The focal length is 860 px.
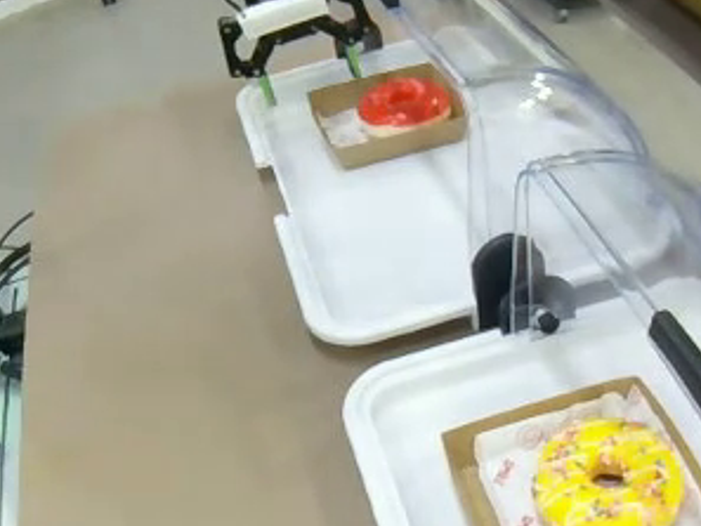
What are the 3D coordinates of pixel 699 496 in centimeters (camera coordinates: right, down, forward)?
(21.8, 13.6, 48.3)

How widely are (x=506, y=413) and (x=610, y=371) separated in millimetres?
88

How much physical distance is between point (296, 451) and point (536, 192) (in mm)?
245

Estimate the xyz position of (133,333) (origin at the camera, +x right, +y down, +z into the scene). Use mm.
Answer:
(-186, 59, 715)

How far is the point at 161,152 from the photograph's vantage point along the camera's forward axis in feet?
3.09

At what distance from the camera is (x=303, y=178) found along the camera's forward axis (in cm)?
83.3

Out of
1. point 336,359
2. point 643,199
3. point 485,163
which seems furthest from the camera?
point 336,359

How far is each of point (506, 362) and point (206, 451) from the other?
0.23m

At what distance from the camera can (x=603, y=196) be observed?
0.47 metres

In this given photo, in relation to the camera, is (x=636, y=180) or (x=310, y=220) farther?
(x=310, y=220)

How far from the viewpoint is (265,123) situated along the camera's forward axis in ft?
3.02

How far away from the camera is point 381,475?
530 mm

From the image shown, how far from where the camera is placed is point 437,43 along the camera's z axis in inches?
24.05

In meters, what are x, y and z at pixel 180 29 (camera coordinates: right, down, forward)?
(-0.687, -0.989, 3.444)

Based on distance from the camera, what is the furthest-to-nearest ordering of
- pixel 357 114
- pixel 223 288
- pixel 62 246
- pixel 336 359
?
pixel 357 114 → pixel 62 246 → pixel 223 288 → pixel 336 359

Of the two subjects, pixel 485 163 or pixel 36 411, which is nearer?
pixel 485 163

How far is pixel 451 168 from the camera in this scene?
2.656 ft

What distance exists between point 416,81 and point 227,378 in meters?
0.40

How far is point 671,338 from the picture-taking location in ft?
1.15

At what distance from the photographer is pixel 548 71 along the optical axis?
572 millimetres

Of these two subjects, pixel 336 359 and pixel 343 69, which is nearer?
pixel 336 359

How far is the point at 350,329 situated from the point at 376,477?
0.458 ft

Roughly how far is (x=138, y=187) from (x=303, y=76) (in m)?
0.23
